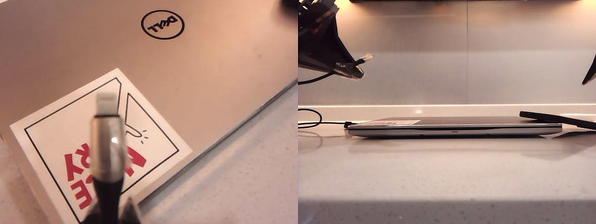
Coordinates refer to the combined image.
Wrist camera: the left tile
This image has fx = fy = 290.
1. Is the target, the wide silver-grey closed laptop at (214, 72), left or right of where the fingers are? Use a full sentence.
In this image, the wide silver-grey closed laptop at (214, 72) sits on the gripper's right.
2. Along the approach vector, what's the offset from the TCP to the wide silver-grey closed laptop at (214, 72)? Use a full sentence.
Ignoring sideways offset, the wide silver-grey closed laptop at (214, 72) is ahead of the fingertips along the tool axis by 151 mm.
